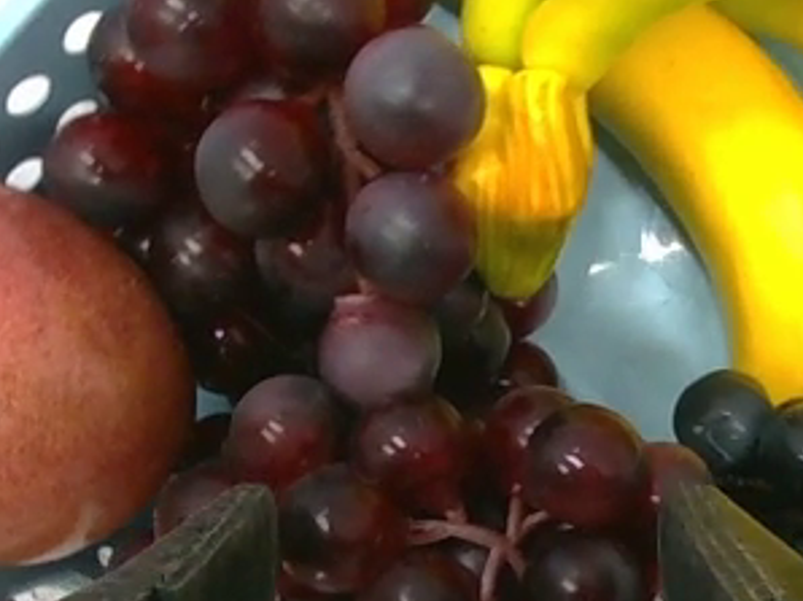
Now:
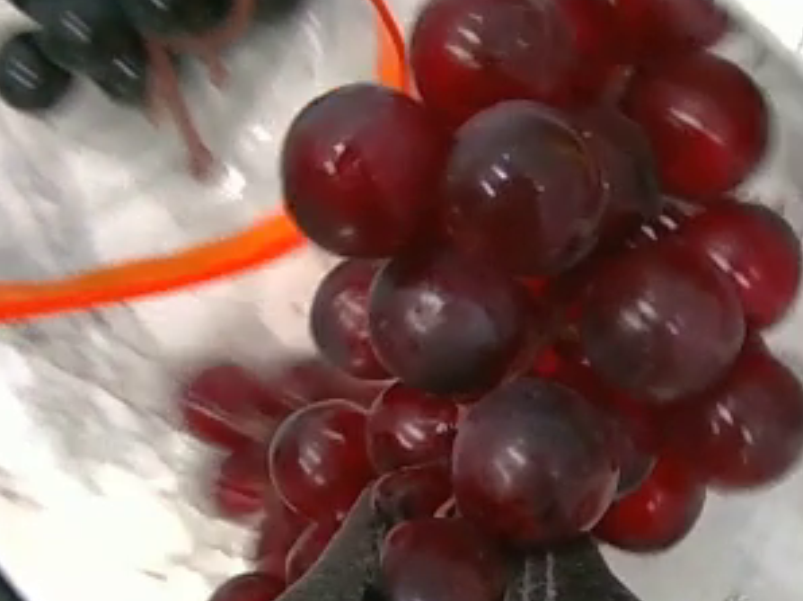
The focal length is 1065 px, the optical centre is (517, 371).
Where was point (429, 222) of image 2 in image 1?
moved
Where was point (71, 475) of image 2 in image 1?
out of view
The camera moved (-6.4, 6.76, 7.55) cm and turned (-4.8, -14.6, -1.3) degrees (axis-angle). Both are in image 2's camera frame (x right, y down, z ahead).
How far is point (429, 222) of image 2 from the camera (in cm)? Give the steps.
Same point in image 1: it moved, so can't triangulate
Depth ~ 12.1 cm
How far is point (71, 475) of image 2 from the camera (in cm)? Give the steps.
Same point in image 1: out of view, so can't triangulate
Depth ~ 25.5 cm
